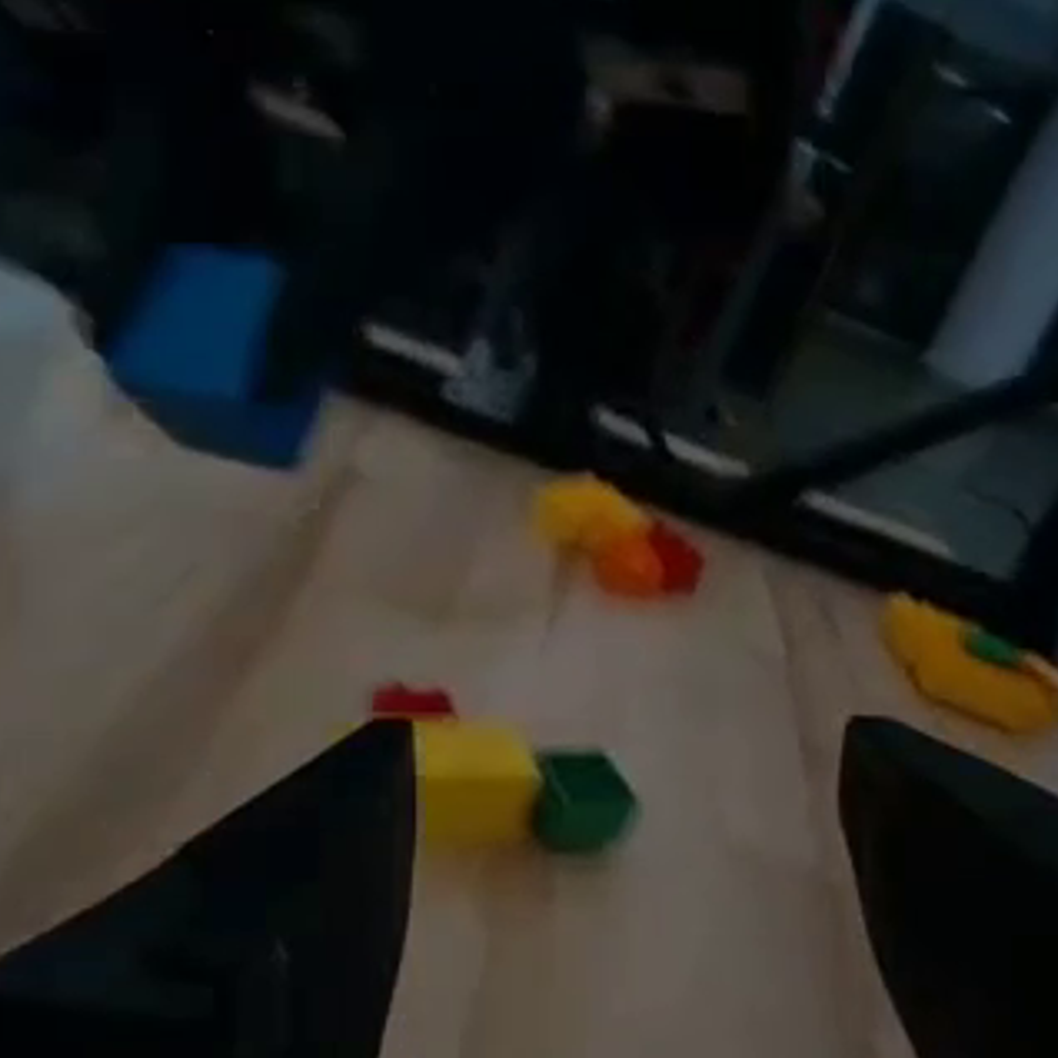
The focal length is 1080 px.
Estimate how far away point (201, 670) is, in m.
0.417
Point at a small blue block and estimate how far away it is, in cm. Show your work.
Pixel: (194, 327)
Endpoints: (193, 446), (257, 254)
Apparent size = sqrt((257 - 193)^2 + (446 - 254)^2) = 202 px
Real size: about 3.8 cm
Depth = focal length * real size / apparent size = 1080 * 3.8 / 202 = 20.3 cm
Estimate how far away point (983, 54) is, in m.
3.834
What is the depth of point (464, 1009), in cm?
31.8
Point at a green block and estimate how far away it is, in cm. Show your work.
Pixel: (587, 803)
Endpoints: (537, 803), (637, 803)
Apparent size = 637 - 537 = 100 px
Real size: about 3.7 cm
Depth = focal length * real size / apparent size = 1080 * 3.7 / 100 = 40.0 cm
